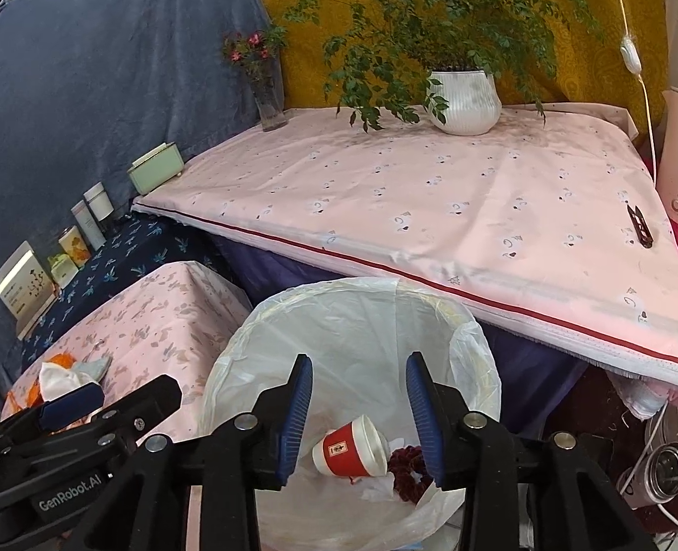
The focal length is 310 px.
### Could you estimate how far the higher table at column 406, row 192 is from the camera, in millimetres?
395 mm

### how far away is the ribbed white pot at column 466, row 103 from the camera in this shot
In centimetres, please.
47.4 cm

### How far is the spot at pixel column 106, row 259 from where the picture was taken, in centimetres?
75.1 cm

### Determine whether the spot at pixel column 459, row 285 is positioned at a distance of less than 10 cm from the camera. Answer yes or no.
no

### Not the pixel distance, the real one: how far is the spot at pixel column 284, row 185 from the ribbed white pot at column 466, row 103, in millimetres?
371 mm

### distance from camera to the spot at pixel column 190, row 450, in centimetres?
7.1 cm

